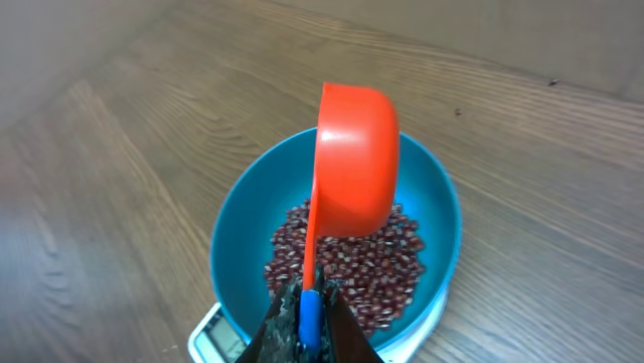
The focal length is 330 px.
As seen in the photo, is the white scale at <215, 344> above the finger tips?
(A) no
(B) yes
A
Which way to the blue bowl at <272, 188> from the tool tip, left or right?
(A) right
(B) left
B
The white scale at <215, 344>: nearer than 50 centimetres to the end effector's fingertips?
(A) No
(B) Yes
B
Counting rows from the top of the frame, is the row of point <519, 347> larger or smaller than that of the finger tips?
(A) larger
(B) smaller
A
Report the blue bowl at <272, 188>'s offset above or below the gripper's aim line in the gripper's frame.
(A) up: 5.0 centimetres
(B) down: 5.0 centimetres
B
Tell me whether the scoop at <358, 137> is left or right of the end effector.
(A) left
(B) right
B
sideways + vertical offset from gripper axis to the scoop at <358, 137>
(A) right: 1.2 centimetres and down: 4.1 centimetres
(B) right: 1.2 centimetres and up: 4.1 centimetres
B
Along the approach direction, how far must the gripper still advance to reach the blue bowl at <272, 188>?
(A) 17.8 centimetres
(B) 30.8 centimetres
A
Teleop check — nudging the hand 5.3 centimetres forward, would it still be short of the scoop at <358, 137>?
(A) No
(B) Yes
A
